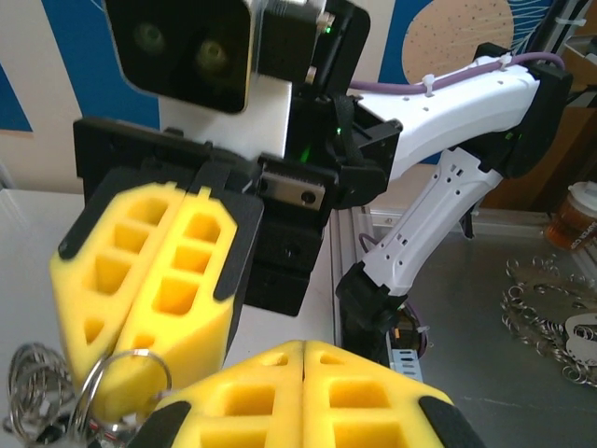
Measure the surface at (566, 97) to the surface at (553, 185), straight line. About 742 millimeters.
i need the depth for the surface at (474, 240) Close to 771 millimeters.
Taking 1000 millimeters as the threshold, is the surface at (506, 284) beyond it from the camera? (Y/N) N
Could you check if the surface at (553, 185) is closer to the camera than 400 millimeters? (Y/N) N
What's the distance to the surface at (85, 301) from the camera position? That's 91 millimeters.
